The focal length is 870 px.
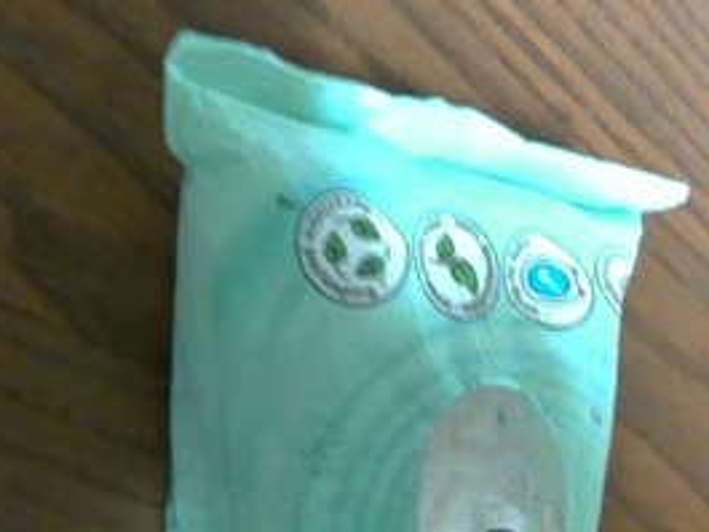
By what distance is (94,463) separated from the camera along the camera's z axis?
115 millimetres

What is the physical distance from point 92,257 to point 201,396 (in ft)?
0.080

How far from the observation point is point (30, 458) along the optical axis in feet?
0.360

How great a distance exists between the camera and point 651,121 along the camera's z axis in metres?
0.197

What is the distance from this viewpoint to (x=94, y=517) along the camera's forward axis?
0.115 m

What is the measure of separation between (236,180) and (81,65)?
0.087 feet

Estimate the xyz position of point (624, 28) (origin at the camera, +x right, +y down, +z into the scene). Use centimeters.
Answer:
(5.5, -4.9, 19.1)

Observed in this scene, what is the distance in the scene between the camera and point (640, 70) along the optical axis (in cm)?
19.4

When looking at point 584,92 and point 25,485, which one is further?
point 584,92

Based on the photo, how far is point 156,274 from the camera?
12.2 cm

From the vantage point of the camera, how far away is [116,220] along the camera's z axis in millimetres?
119

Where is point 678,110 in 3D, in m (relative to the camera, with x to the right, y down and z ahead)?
(0.070, -0.034, 0.203)

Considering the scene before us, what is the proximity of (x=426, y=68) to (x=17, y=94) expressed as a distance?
74mm

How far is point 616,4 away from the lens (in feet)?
0.624

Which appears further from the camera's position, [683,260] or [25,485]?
[683,260]

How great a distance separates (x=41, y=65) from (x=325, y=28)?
49 millimetres

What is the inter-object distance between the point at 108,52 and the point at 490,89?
0.076 metres

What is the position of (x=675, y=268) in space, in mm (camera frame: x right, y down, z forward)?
(69, 1, 201)

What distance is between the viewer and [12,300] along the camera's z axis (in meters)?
0.109
